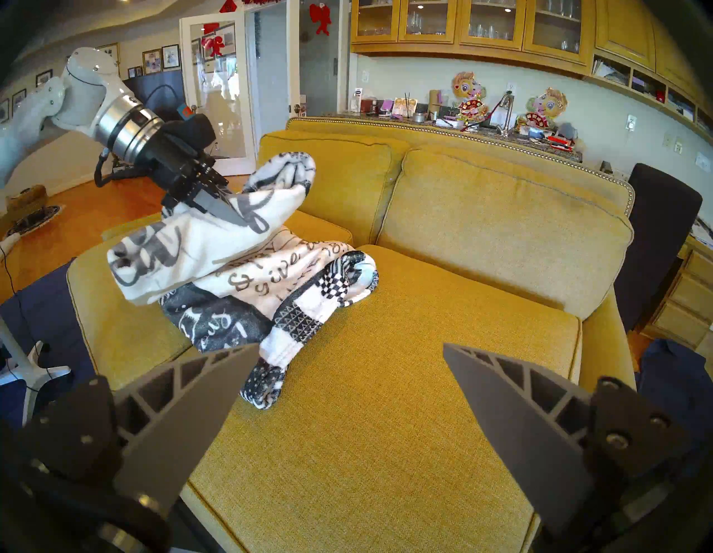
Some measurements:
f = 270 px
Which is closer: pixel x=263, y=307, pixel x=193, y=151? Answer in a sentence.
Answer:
I'd say pixel x=193, y=151.
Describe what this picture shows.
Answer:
A robot arm holds a black and white patterned cloth over a yellow couch in a home, with a gripper's two fingers in the foreground and a counter and wooden cabinets behind.
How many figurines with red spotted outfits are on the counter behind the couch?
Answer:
Two
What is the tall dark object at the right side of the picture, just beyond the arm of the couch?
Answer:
A dark chair
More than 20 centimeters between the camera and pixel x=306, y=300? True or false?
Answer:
true
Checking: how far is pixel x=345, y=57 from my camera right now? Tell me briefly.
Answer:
Close to 218.4 centimeters.
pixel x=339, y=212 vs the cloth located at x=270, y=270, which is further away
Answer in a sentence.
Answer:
It would be pixel x=339, y=212.
